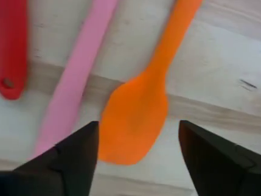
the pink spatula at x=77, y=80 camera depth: 11.2 cm
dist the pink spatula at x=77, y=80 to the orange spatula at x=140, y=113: 4.2 cm
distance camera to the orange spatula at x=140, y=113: 12.2 cm
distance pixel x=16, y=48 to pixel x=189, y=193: 15.5 cm
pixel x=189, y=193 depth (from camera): 15.5 cm
